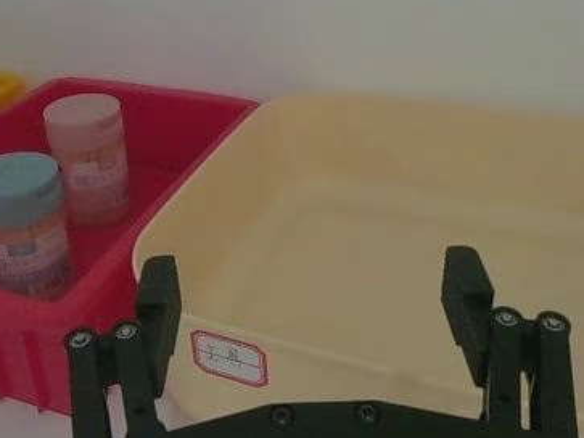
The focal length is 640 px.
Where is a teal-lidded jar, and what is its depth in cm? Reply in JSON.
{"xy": [13, 190], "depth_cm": 32.1}
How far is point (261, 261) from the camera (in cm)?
40.3
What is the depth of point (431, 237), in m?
0.427
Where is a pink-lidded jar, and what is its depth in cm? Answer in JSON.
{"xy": [84, 123], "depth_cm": 39.7}
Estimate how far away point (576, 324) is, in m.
0.352
